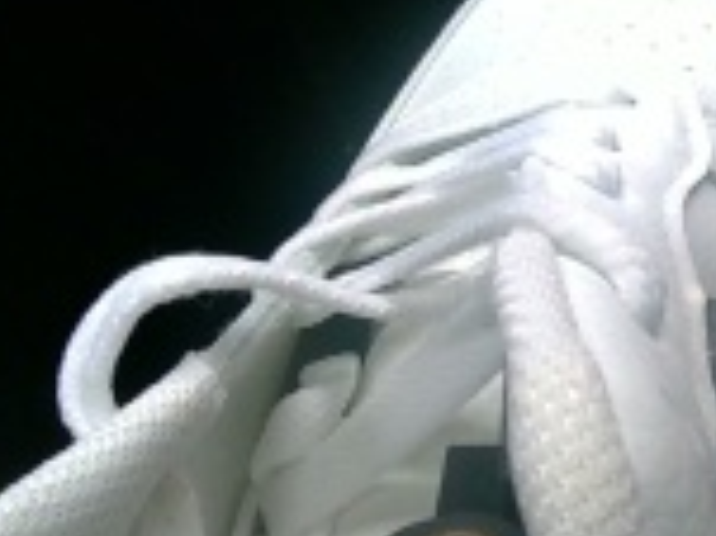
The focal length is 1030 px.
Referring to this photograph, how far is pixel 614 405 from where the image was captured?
0.083 m

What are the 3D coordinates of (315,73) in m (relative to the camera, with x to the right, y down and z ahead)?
(-0.051, -0.269, 1.485)

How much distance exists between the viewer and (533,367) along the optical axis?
0.086 meters

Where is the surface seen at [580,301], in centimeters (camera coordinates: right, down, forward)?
(2.1, 0.3, 9.6)

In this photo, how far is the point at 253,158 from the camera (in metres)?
1.405

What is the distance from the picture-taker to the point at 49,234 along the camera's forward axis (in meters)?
1.213

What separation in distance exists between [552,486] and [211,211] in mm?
1304

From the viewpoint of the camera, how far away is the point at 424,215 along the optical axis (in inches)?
5.45

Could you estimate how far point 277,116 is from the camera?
4.700 ft

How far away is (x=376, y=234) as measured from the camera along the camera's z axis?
0.464 ft

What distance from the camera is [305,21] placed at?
4.740ft

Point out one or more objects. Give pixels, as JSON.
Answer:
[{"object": "sneaker", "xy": [623, 68]}]
